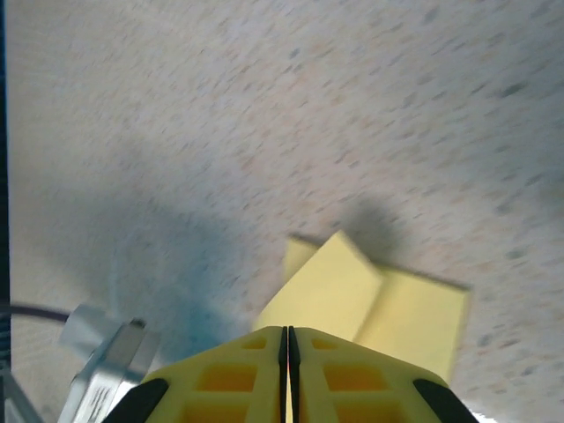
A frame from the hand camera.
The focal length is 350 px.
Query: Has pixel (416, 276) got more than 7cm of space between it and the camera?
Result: yes
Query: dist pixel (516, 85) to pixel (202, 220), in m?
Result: 0.195m or so.
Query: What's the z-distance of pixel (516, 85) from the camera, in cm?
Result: That's 12.5cm.
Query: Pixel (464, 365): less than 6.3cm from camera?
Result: no
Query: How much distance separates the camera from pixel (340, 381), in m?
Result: Its depth is about 0.071m.
